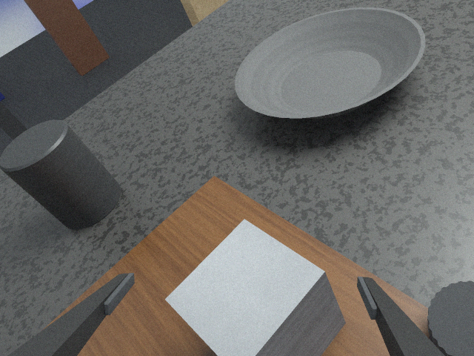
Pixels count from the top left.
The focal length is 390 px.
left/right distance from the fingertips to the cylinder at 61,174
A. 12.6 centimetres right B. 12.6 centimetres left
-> B.
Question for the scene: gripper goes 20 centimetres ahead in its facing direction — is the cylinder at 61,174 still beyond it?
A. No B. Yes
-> A.
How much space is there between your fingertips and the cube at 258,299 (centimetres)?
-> 1.3 centimetres.
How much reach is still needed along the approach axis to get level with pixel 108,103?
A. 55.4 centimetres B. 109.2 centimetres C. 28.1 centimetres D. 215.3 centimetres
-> C.
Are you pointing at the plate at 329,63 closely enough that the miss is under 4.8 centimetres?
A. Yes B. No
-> B.
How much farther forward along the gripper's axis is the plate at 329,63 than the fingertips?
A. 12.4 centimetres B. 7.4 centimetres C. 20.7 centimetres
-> C.
